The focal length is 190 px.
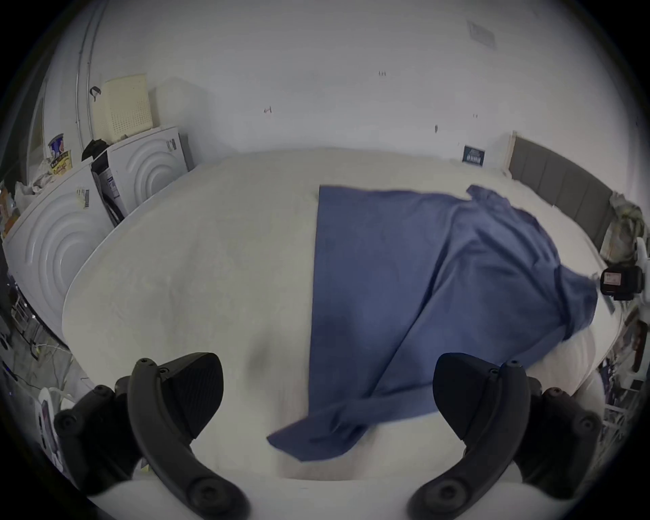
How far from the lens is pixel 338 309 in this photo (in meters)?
0.22

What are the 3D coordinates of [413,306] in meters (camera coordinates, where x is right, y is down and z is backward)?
(0.107, 0.056, -0.214)

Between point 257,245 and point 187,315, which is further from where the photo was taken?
point 257,245

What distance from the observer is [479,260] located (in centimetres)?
25.5

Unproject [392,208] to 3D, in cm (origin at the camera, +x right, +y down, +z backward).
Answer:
(13.5, -10.5, -36.6)

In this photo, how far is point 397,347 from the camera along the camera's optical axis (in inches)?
7.12

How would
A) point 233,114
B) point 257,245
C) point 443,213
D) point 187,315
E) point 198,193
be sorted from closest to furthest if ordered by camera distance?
point 187,315 → point 257,245 → point 443,213 → point 198,193 → point 233,114

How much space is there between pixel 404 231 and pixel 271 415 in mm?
326

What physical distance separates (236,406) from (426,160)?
106.4 centimetres

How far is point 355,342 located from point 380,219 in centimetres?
23.4

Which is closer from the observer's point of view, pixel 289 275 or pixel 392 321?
pixel 392 321

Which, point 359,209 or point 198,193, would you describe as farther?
point 198,193

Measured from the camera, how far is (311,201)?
1.325 feet

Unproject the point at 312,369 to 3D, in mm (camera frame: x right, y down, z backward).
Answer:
(-12, 106, -168)

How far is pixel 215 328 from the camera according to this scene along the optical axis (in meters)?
0.20

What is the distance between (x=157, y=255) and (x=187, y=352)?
0.25 meters

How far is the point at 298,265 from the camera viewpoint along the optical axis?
26.9 centimetres

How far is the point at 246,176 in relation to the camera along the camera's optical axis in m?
0.57

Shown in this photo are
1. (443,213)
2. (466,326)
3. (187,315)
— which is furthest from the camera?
(443,213)

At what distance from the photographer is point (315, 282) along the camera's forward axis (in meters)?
0.25

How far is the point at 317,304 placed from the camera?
0.22 meters

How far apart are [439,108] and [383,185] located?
2.901 feet

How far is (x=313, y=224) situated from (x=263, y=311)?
7.28 inches
